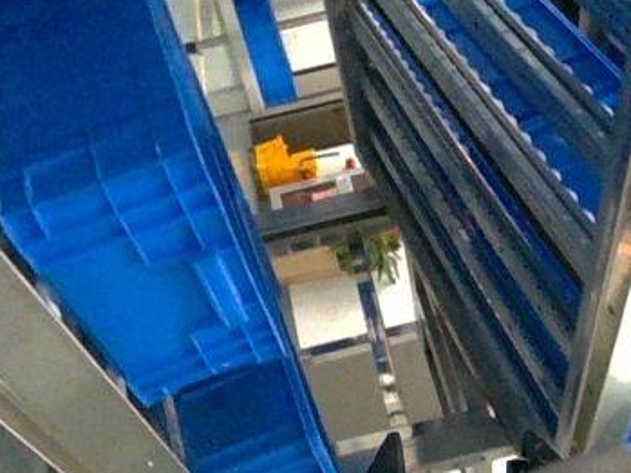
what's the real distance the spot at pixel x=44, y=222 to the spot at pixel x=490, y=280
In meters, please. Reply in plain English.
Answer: ~0.639 m
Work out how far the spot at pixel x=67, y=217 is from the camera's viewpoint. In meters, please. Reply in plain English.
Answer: Maybe 0.576 m.
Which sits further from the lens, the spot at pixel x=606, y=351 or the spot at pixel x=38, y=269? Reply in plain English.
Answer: That would be the spot at pixel x=606, y=351.
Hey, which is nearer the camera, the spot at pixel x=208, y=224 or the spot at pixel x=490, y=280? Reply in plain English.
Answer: the spot at pixel x=208, y=224
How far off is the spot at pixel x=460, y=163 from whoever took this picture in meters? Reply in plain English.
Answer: 1.042 m, roughly.
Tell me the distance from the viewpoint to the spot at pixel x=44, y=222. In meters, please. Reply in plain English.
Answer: Somewhere near 0.574 m.
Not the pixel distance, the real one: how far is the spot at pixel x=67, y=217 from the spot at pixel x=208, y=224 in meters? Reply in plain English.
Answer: roughly 0.105 m
